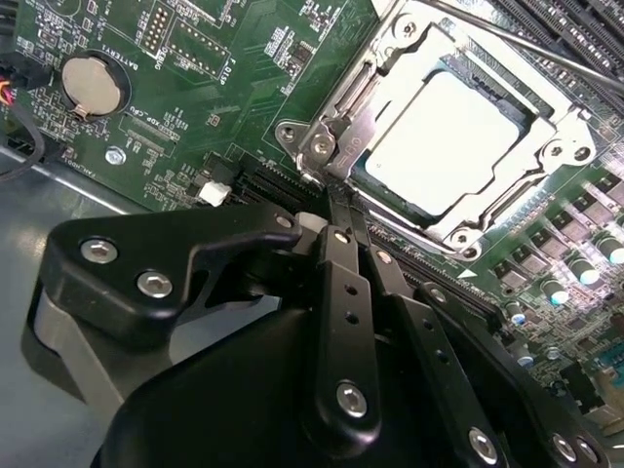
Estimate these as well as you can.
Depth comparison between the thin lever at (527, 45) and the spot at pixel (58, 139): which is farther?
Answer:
Depth comparison of the thin lever at (527, 45) and the spot at pixel (58, 139): the farther is the spot at pixel (58, 139).
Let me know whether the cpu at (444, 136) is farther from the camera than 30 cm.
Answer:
No.
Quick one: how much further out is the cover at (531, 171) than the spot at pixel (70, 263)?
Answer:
From the viewpoint, the cover at (531, 171) is farther than the spot at pixel (70, 263) by approximately 7.9 cm.
